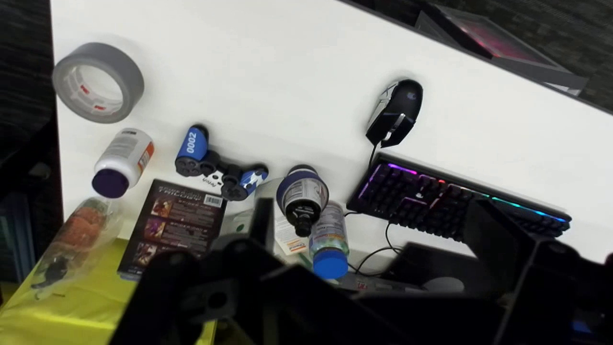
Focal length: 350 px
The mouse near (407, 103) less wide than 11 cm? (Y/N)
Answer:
Y
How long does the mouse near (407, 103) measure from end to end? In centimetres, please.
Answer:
It's 11.2 cm long.
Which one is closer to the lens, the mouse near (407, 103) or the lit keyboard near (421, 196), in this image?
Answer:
The mouse, by the look of it.
